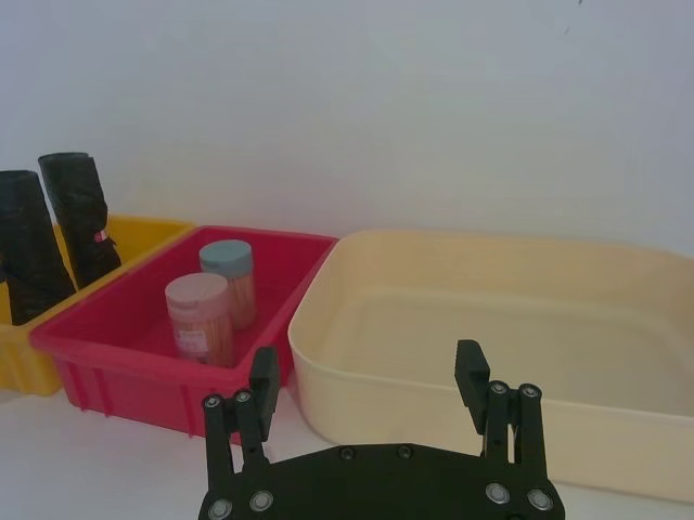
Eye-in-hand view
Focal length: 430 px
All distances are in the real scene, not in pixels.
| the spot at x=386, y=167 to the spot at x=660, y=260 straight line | 9.8 inches. |
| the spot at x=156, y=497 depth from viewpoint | 10.6 inches. |
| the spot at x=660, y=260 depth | 13.5 inches. |
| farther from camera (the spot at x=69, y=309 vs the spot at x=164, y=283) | The spot at x=164, y=283. |
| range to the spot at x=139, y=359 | 11.3 inches. |
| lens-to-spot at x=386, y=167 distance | 16.7 inches. |
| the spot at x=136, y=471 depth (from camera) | 11.1 inches. |
